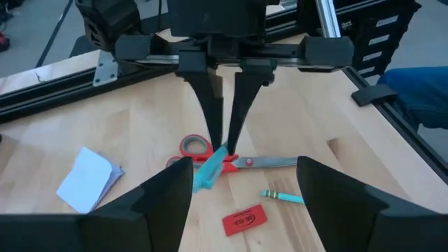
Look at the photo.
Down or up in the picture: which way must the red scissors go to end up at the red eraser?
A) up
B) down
B) down
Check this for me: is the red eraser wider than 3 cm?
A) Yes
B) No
B) No
